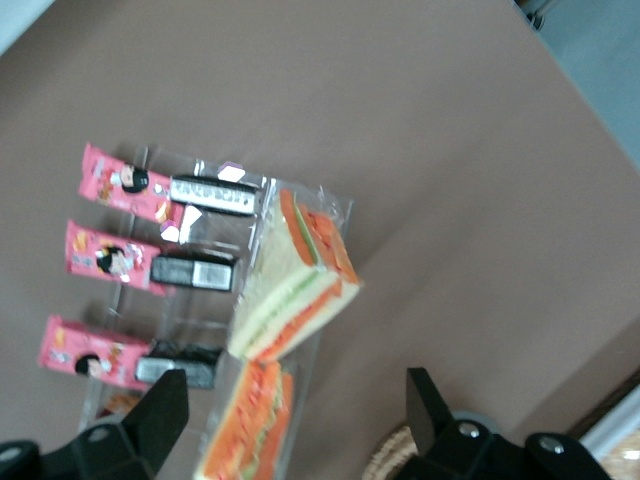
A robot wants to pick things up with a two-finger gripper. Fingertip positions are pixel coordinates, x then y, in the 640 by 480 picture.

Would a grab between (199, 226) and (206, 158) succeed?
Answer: Yes

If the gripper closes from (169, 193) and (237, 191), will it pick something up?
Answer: No

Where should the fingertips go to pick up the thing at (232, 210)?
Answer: [[215, 222], [226, 168]]

